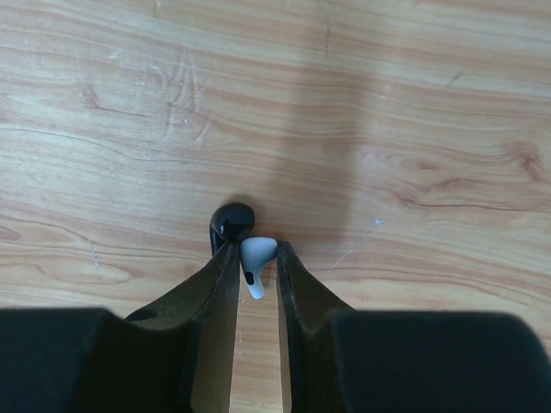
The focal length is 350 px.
Query: I'm wondering how far the spot at (289, 36) is from the white earbud at (255, 265). In cm, please.
Result: around 8.8 cm
Query: What's the straight distance from the spot at (429, 150) over to the spot at (334, 191)? In cm, please.
Result: around 3.8 cm
Query: What is the depth value of the white earbud at (255, 265)? In cm, please.
Result: around 14.8 cm
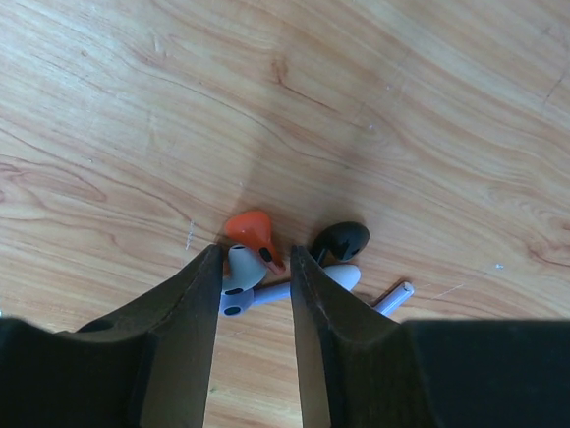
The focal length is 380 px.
Query: I'm wondering how far the black bud at (343, 240) is from the orange bud at (253, 231). In cm, please.
Result: around 3.4 cm
Query: What's the straight distance from the lilac bud at (228, 299) over to the spot at (118, 20)? In cm, please.
Result: around 10.6 cm
Query: What is the depth value of the white bud at (241, 268)? In cm, please.
Result: around 14.8 cm
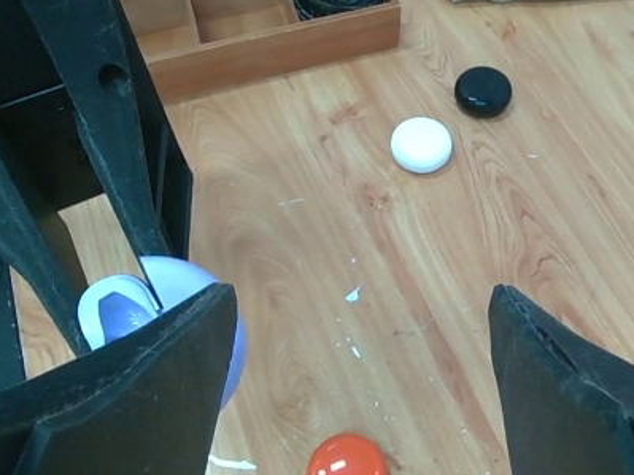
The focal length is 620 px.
Query: I'm wondering how far the white puck at (421, 145) is from the black puck at (483, 91). In cm, please.
Result: around 7.9 cm
Query: What's the straight distance from the spot at (51, 378) over to the spot at (115, 92)? In cm, please.
Result: around 11.1 cm
Query: What is the depth value of the white puck at (421, 145)? In cm, please.
Result: around 48.3 cm
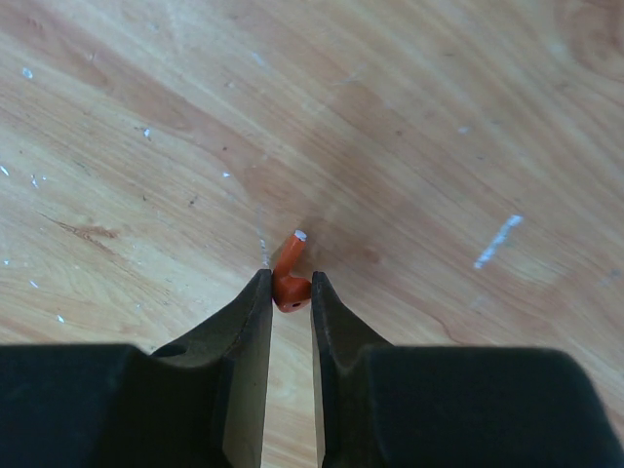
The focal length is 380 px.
Query: I'm wondering how far the small red stemmed earbud at (286, 275) is from the spot at (145, 161). In cm, please.
Result: around 6.6 cm
Query: What's the straight distance from the spot at (128, 135) over to the spot at (273, 378)? In cm, please.
Result: around 13.2 cm
Query: What is the depth value of the small red stemmed earbud at (286, 275)? In cm, please.
Result: around 14.9 cm
